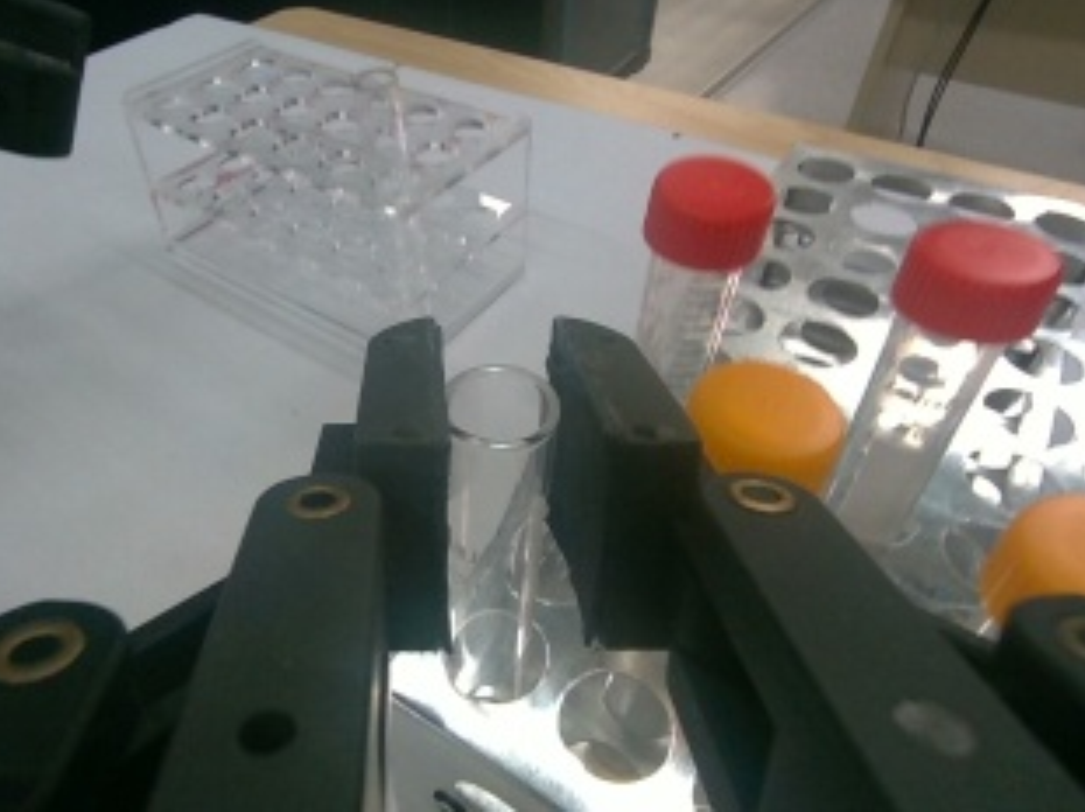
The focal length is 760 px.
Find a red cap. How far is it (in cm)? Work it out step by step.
Pixel: (712, 204)
Opposite edges: (651, 194), (764, 232)
Span in pixels = √((764 - 651)² + (232 - 194)²) = 119 px
Actual span ≈ 2.0 cm
Distance = focal length · actual span / span in pixels = 760 · 2.0 / 119 = 12.8 cm
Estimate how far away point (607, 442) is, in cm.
7.7
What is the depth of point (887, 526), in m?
0.15
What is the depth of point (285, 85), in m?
0.33
